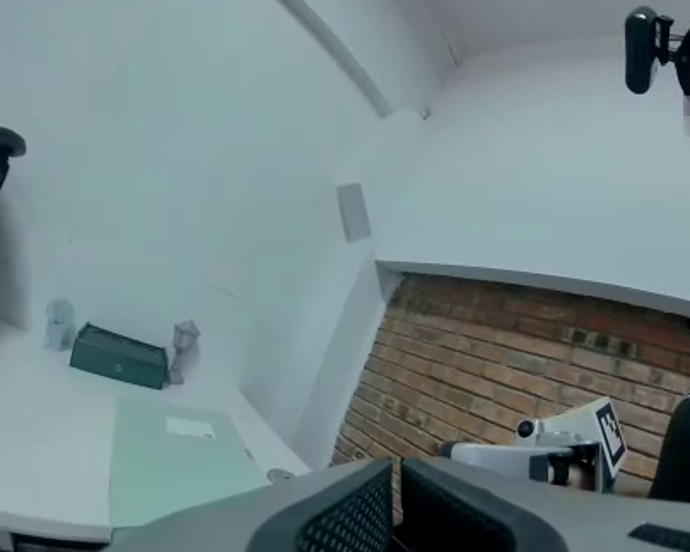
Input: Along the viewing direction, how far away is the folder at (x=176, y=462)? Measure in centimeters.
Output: 31.2
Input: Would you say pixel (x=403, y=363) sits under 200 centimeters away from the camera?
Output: yes
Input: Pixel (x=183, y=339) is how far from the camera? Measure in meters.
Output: 0.692
